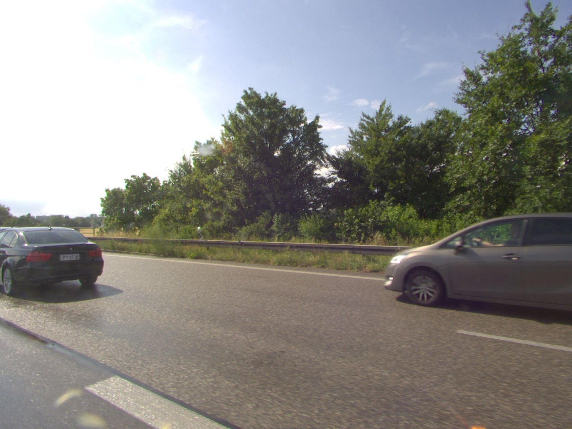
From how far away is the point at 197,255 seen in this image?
16187mm

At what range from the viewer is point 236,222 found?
64.3 feet

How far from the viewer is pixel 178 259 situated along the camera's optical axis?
15075 millimetres

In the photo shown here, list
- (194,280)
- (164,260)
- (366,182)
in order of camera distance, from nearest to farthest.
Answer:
(194,280) < (164,260) < (366,182)

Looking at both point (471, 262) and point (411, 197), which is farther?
point (411, 197)

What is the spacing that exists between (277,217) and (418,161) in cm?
740

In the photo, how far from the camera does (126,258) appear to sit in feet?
51.4

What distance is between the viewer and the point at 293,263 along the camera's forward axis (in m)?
13.0

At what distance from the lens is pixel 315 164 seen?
21.3 m

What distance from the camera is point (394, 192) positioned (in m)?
17.0

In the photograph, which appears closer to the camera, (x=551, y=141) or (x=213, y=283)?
(x=213, y=283)

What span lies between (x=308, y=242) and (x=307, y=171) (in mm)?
6728

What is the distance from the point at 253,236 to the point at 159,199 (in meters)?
20.0

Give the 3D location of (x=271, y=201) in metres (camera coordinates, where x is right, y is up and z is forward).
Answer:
(-0.81, 0.65, 19.06)

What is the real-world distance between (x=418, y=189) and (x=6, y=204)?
82.5 meters

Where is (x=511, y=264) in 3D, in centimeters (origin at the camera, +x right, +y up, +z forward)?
(352, -75, 542)

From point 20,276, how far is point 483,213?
14.6 meters

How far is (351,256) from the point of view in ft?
40.4

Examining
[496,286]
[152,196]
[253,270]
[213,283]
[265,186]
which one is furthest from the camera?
[152,196]

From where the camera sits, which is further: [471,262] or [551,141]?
[551,141]

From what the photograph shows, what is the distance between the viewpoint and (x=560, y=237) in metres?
5.14

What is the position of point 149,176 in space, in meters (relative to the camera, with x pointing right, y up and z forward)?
(-13.47, 3.60, 35.02)

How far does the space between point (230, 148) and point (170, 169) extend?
19.1 feet
